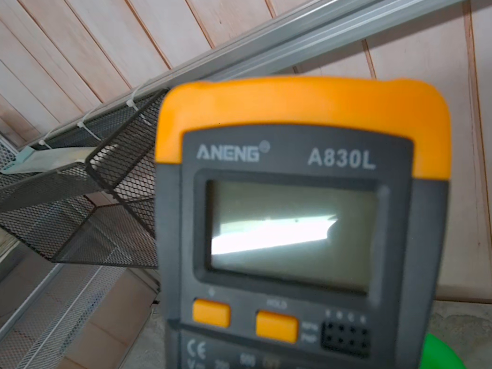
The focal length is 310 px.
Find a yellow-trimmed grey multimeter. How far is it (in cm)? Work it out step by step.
Pixel: (305, 169)
Endpoints: (162, 284), (434, 286)
Apparent span = √((434 − 162)² + (286 − 284)²) = 272 px
True span ≈ 6.1 cm
Depth = focal length × true span ÷ apparent span = 310 × 6.1 ÷ 272 = 7.0 cm
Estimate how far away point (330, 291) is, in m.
0.067
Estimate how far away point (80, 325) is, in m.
0.580
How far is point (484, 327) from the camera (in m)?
0.392
